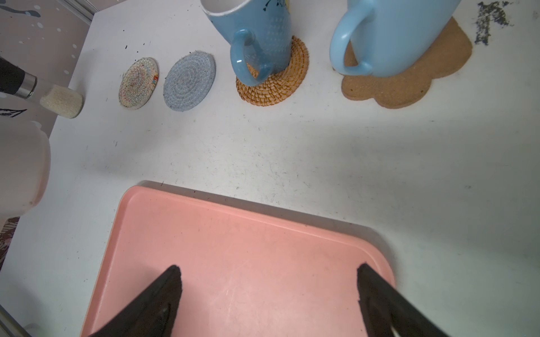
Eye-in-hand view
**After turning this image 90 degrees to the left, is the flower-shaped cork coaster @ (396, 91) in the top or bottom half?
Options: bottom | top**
top

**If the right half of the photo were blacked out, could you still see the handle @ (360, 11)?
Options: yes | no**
no

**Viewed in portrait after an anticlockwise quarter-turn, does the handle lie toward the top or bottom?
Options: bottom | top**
top

